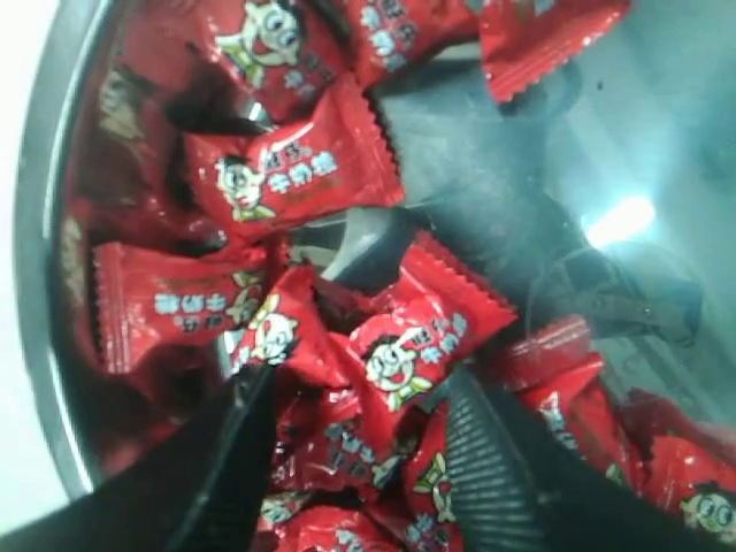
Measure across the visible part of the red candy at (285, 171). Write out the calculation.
Physical size ≈ 4.0 cm
Edge pixels: (199, 204), (380, 135)
Size in pixels = √((380 - 199)² + (204 - 135)²) = 194 px
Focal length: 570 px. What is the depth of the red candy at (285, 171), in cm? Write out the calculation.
Depth = focal length · physical size / size in pixels = 570 · 4.0 / 194 = 11.8 cm
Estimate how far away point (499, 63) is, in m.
0.11
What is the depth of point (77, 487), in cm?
11.7
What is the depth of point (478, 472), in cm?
9.5
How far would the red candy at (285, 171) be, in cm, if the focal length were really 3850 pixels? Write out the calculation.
Depth = focal length · physical size / size in pixels = 3850 · 4.0 / 194 = 79.4 cm
